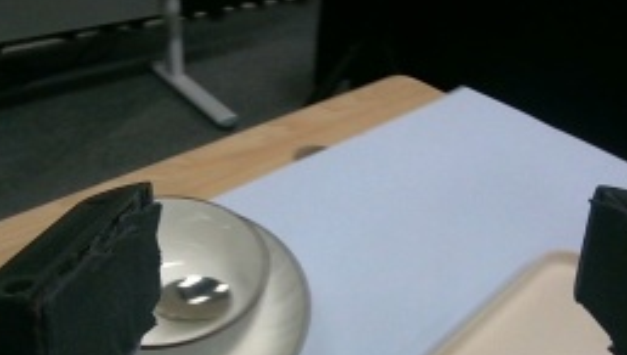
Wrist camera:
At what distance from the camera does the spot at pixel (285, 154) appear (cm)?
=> Close to 54.9 cm.
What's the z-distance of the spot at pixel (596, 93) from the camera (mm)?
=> 1096 mm or so.
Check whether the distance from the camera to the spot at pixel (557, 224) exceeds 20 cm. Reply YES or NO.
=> YES
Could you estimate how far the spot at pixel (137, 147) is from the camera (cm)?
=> It's about 159.5 cm away.
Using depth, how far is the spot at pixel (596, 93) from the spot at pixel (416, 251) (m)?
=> Roughly 0.877 m in a straight line.
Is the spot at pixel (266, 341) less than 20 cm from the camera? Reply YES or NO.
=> NO
